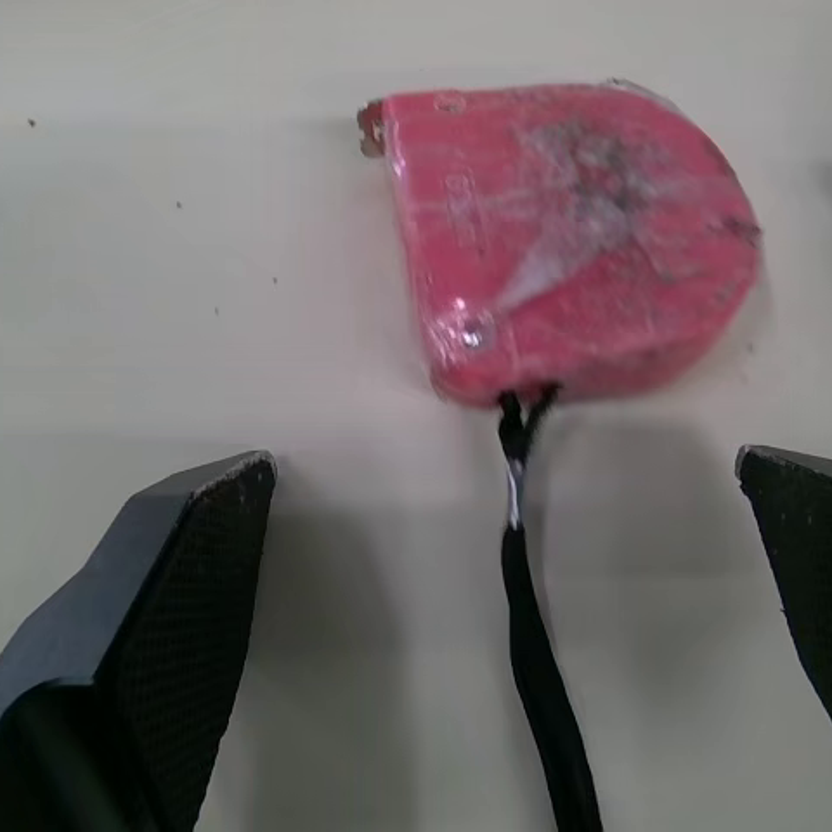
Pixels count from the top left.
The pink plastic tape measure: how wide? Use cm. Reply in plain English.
6 cm, roughly.
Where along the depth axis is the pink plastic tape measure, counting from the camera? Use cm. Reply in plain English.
Looks like 10 cm.
